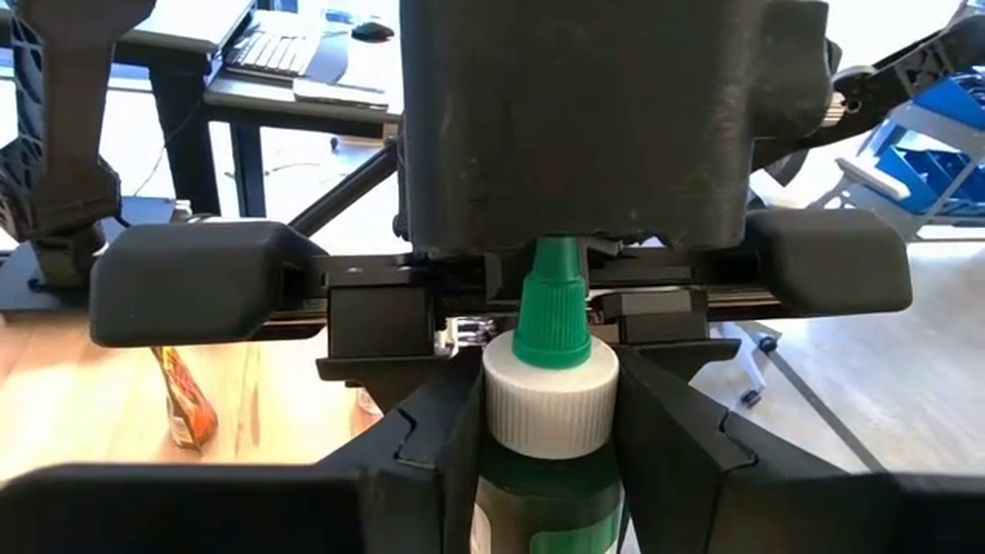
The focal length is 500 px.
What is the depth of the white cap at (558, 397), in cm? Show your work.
Actual size ≈ 2.3 cm
Edges: (487, 392), (614, 401)
Size in the image = √((614 − 487)² + (401 − 392)²) = 127 px
Depth = focal length × actual size ÷ size in the image = 500 × 2.3 ÷ 127 = 9.1 cm
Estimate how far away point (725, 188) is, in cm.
6.4
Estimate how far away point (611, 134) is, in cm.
6.1
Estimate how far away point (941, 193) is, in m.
3.007
